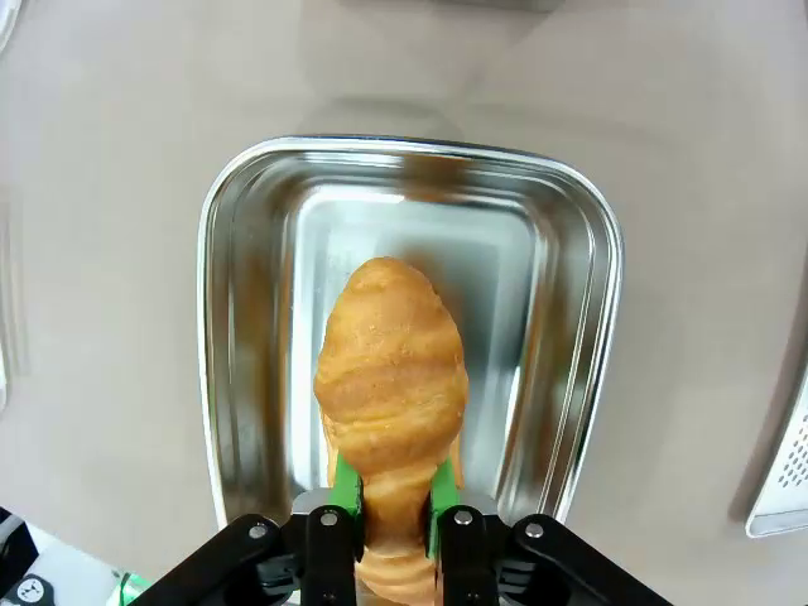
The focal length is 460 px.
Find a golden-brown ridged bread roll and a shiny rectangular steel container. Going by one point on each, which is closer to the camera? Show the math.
Golden-brown ridged bread roll: pixel (392, 381), depth ~ 11.6 cm
Shiny rectangular steel container: pixel (511, 234), depth ~ 16.8 cm
Depths: 11.6 < 16.8
Answer: golden-brown ridged bread roll
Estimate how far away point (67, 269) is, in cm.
19.8
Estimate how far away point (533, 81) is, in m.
0.157
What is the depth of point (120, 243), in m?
0.191
